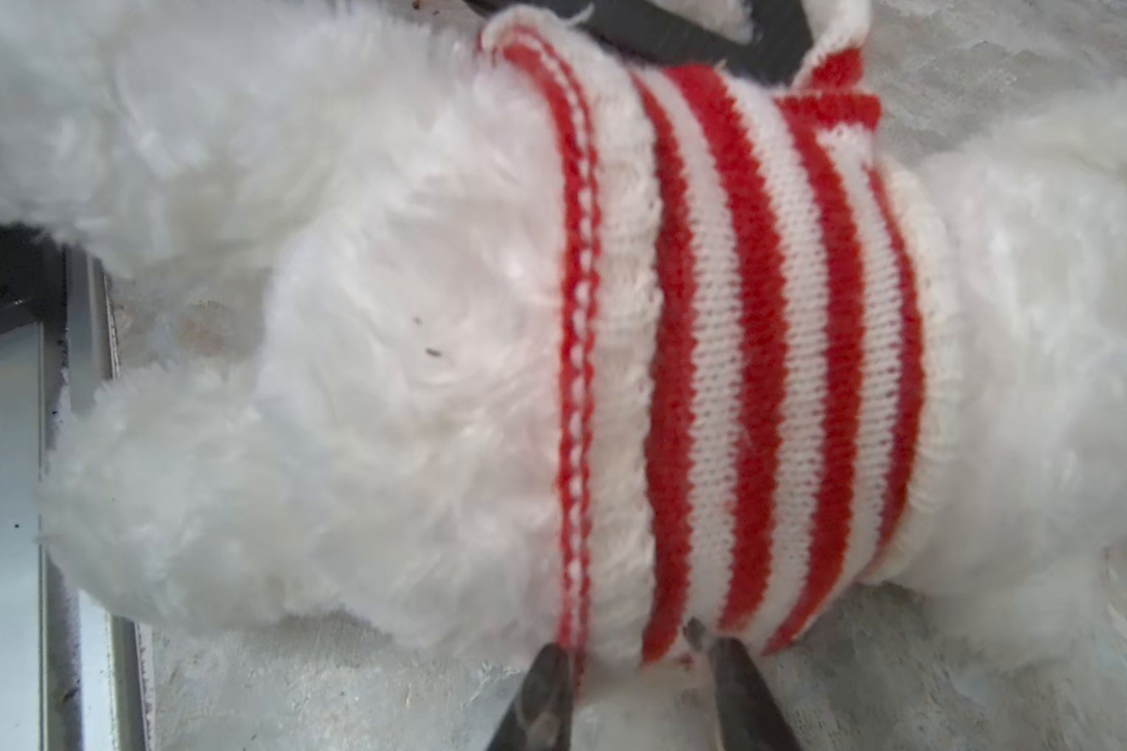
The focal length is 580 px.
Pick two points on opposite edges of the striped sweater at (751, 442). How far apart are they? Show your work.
True span ≈ 10.2 cm
Edges: (702, 66), (779, 648)
Span in pixels = √((779 − 702)² + (648 − 66)²) = 587 px
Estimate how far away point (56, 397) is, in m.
0.216
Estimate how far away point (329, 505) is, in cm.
8.6
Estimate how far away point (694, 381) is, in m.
0.086
